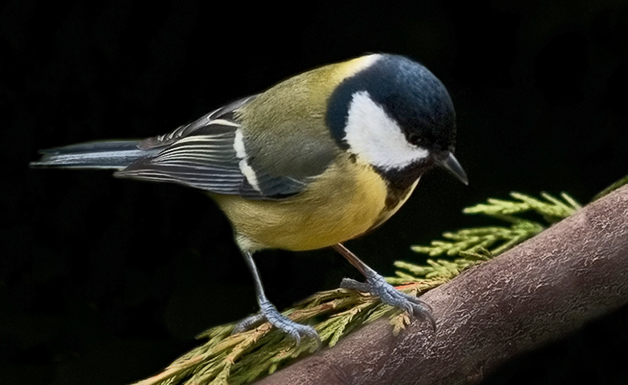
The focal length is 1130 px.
### How far back from the lens is the bird? A rough figure will do. Reply in plain English.
I'd estimate 335 mm.

